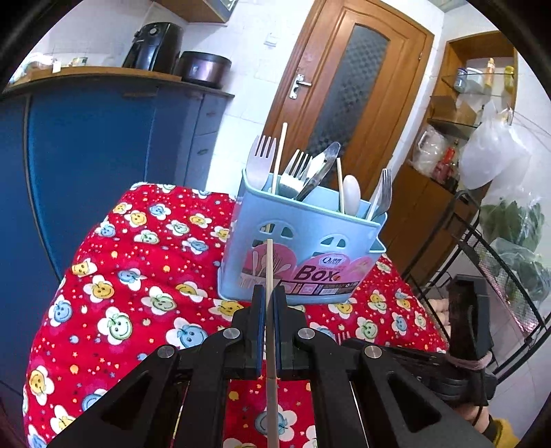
(1) the depth at point (405, 310) (mm)?
Solution: 292 mm
(2) Is point (371, 116) farther from the camera than point (183, 72), or is it the other way around?
Solution: point (371, 116)
(3) I want to know how far point (117, 205) is from the camera. [mm]
Solution: 301 mm
(4) Does point (399, 172) lie beyond 2000 mm of the camera? Write 1 for yes and 0 for no.
Solution: 0
(5) How far away does point (146, 324) sit from the point where this was shot (mm)?
Solution: 164 mm
(6) how far away is point (135, 180) from the camera in this shot
[mm]
Solution: 610 mm
